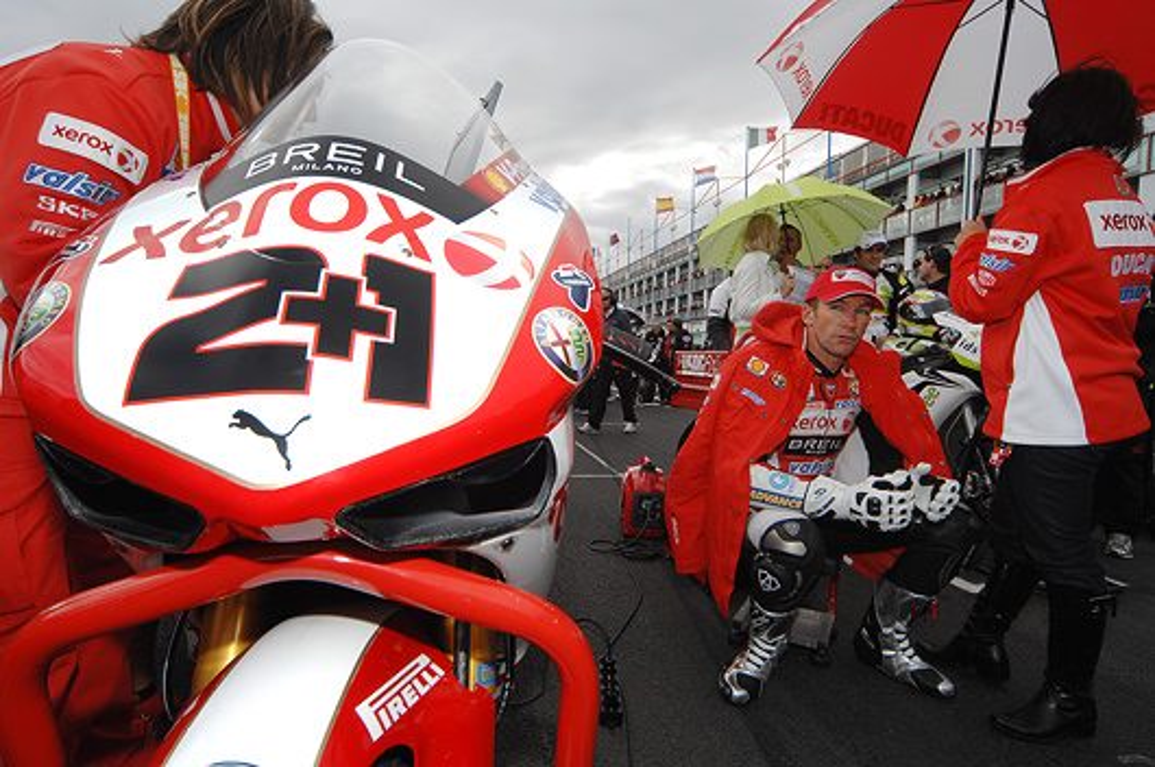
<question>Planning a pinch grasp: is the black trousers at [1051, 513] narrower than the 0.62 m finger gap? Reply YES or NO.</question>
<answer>YES</answer>
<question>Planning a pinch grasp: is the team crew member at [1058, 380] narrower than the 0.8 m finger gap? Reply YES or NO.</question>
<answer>YES</answer>
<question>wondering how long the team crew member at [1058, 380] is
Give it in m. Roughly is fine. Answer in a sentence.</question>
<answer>From one end to the other, the team crew member at [1058, 380] is roughly 1.6 m.</answer>
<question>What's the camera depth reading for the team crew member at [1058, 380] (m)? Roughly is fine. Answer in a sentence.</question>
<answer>Along the camera's viewing axis, the team crew member at [1058, 380] is 1.9 m out.</answer>
